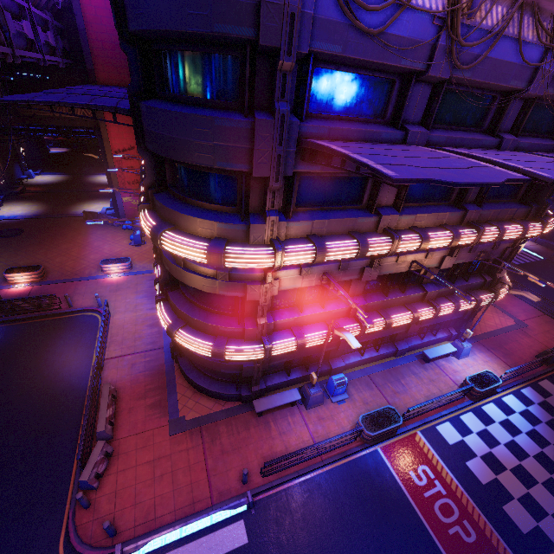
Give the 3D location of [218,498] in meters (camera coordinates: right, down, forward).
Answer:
(-2.35, 8.91, 11.16)

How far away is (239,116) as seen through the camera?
7.55m

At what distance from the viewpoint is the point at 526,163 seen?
8.11m

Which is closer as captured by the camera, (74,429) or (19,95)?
(19,95)

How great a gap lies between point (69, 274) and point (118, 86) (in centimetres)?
1658

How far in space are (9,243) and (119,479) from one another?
82.1 feet

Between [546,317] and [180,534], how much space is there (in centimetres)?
3068

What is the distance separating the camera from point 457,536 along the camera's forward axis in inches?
436

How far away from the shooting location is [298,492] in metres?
11.8

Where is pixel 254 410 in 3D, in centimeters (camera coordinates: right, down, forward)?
(-119, 693, 1434)

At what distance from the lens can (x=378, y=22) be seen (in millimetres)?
7301

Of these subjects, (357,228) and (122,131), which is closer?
(357,228)

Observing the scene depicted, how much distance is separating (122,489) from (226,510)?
425cm

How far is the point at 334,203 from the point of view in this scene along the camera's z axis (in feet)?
35.5

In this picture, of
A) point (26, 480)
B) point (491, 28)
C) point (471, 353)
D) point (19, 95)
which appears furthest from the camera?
point (471, 353)

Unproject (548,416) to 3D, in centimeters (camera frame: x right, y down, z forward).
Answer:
(1568, 807, 1600)

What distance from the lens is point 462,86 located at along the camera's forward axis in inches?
387

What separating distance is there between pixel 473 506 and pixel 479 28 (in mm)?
17950

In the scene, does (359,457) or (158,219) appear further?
(359,457)

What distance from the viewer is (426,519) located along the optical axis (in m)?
11.4

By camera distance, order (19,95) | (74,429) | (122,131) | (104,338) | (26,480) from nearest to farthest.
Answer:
1. (19,95)
2. (26,480)
3. (74,429)
4. (104,338)
5. (122,131)

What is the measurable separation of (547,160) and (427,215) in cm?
396

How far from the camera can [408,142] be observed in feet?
31.2
